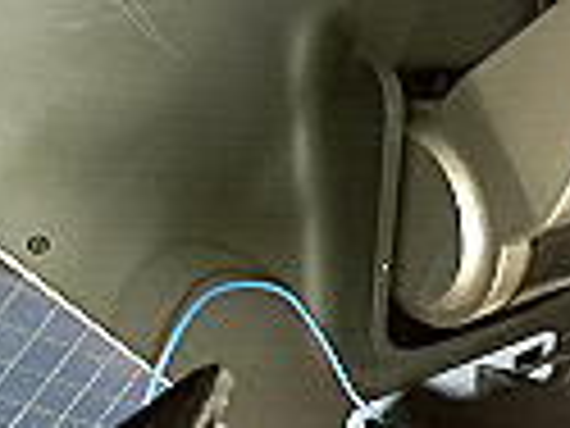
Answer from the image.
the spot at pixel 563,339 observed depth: 38.8 centimetres
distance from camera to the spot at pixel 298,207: 24.2 centimetres
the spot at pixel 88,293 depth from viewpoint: 20.9 centimetres
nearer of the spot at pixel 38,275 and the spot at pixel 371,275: The spot at pixel 38,275
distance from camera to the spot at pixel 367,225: 23.0 centimetres
